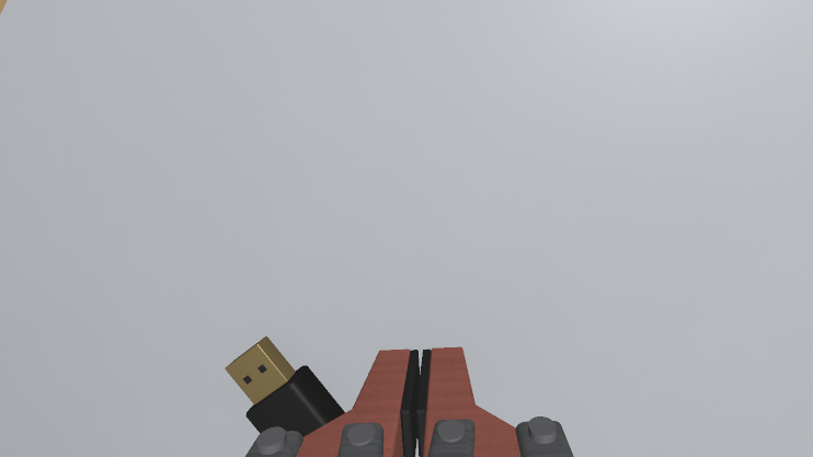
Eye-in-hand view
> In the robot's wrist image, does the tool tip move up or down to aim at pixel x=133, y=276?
Up, in the image.
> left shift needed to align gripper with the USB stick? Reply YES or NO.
YES
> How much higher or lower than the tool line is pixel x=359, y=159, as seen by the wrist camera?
Pixel x=359, y=159 is 5 cm up.
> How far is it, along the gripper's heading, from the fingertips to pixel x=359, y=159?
Pixel x=359, y=159 is 1 cm ahead.
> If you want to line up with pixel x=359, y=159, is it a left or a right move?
Left!
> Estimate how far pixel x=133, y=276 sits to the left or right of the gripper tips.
Close to 8 cm left.
